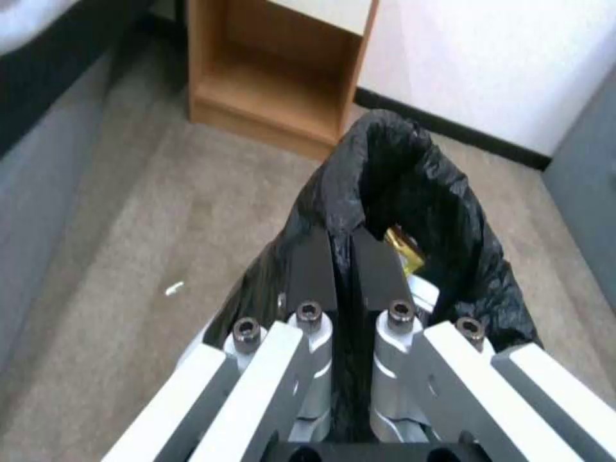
Prompt: What distance separates the spot at (165, 231) from the camera, in meters?
Response: 0.627 m

Prompt: Is the spot at (160, 174) nearer to the camera than the spot at (529, 74), or the other way round?
Response: The spot at (160, 174)

Prompt: camera to the spot at (249, 169) distance pls
(in meters)
Response: 0.791 m

Prompt: Camera-to-spot at (83, 278) range, in meters?
Response: 0.535 m

Prompt: The spot at (68, 278) from the spot at (160, 174), distance, in meters?
Response: 0.250 m

Prompt: Is the camera closer to the spot at (386, 58) than to the spot at (68, 278)?
Response: No

Prompt: need distance the spot at (529, 74) to the spot at (83, 278)
(in meters)
Response: 1.288 m

